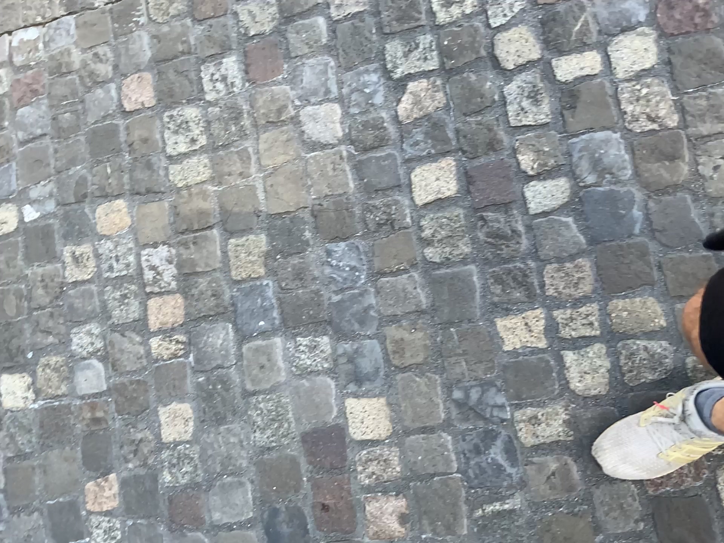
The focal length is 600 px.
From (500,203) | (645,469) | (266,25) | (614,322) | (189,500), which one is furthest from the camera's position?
(266,25)

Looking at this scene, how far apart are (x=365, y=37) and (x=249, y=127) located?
32 centimetres

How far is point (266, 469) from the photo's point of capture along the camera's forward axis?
4.06 ft

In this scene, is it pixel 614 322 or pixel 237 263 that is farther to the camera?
pixel 237 263

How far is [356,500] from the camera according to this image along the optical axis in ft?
3.89

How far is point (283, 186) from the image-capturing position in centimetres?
131

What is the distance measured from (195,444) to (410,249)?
62 centimetres

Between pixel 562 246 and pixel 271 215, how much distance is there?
605mm

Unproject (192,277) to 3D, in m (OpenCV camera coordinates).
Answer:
(-0.37, 0.02, 1.34)

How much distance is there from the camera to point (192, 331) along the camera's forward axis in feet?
4.30

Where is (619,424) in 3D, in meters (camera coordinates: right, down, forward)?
(0.45, 0.27, 1.04)

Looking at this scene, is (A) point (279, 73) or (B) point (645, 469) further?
(A) point (279, 73)

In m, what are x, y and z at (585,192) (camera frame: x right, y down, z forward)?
(0.43, -0.15, 1.15)

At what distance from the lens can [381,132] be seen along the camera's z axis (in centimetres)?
127

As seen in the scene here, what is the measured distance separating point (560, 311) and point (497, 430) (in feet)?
0.83

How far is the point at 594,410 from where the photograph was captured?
43.2 inches

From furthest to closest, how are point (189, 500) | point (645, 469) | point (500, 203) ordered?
1. point (189, 500)
2. point (500, 203)
3. point (645, 469)

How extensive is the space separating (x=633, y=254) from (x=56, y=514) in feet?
4.36

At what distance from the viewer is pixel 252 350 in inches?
50.2

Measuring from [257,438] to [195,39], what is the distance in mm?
925

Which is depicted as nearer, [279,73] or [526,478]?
[526,478]

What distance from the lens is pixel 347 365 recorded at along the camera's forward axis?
1.22m

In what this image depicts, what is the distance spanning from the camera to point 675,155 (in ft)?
3.67
